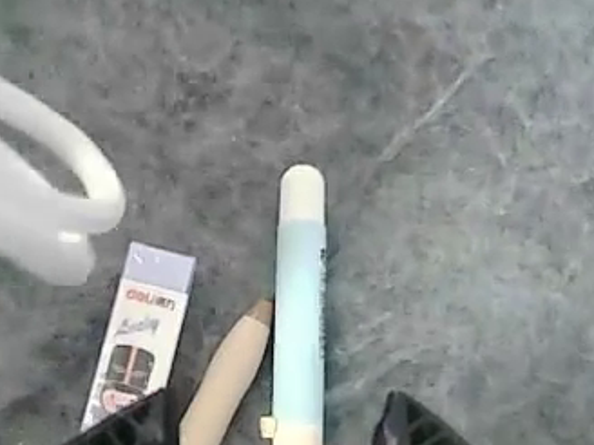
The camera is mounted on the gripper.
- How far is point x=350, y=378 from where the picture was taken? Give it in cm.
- 20.1 centimetres
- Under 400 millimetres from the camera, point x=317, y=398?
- yep
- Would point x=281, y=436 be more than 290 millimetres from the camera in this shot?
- nope
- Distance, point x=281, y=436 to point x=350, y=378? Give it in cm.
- 2.3 centimetres
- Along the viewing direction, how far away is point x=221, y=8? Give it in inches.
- 8.8 inches
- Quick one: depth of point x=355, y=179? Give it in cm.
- 21.4 centimetres
